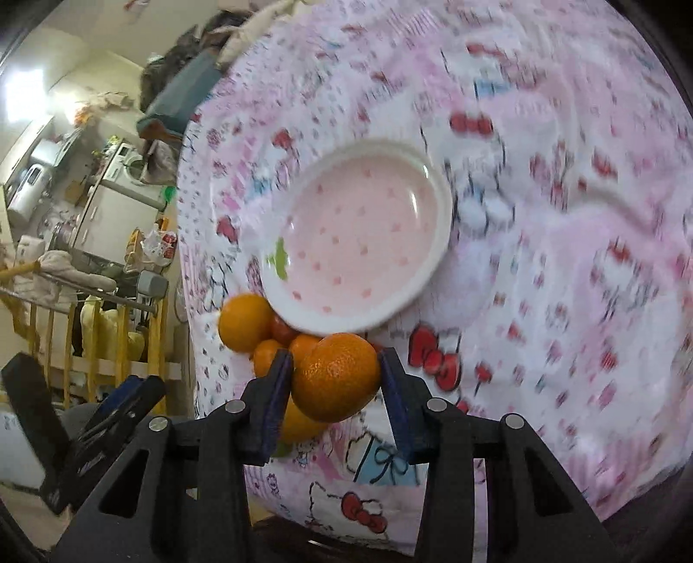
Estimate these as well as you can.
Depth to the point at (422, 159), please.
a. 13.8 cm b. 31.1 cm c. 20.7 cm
c.

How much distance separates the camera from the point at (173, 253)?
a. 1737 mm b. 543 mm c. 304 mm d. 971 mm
a.

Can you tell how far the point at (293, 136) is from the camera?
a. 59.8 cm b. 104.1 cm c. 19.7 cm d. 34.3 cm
d.

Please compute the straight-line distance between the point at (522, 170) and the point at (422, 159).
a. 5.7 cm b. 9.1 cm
b.

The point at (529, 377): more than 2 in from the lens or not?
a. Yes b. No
a.

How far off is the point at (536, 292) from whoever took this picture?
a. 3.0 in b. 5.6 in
b.

